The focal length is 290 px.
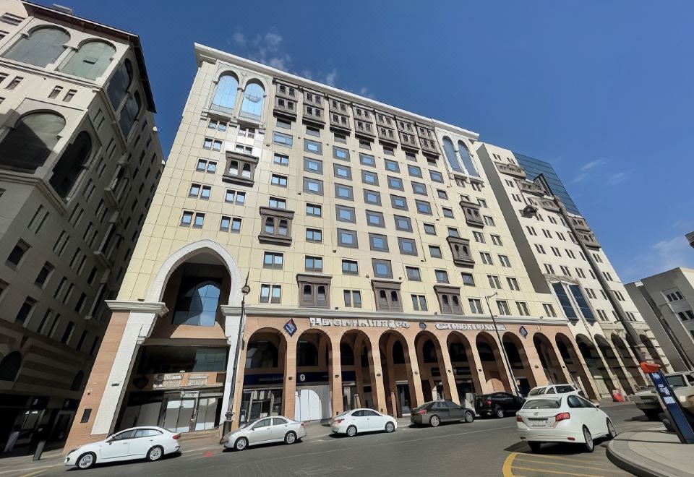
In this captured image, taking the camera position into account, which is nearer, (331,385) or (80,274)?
(331,385)

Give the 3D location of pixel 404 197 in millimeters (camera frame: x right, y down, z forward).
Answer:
(7879, -5599, 40156)

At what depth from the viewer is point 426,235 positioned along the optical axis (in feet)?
123

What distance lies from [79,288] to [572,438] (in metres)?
42.5

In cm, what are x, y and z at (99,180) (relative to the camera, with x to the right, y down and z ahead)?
(-2871, -675, 3397)

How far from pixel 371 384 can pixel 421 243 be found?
56.7 feet

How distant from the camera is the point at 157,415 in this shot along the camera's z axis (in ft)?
80.2

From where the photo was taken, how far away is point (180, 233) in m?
26.6

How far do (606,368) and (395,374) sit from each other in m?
30.4

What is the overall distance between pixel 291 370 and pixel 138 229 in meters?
38.2

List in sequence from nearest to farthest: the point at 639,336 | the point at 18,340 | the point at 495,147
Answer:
the point at 18,340 → the point at 639,336 → the point at 495,147

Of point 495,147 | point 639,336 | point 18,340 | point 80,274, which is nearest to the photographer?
point 18,340

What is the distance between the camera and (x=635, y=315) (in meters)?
46.2

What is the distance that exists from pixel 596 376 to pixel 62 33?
260ft

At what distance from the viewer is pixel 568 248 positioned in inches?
1986

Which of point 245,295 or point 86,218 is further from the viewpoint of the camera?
point 86,218

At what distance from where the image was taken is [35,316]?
25.3 metres

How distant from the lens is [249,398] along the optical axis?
26.4 metres

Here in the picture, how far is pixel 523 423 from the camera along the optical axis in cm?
989

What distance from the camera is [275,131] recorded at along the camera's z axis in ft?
125

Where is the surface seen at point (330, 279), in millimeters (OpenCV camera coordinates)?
(-1689, 4061, 29125)

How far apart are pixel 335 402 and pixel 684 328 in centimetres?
6425

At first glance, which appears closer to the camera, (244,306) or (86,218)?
(244,306)
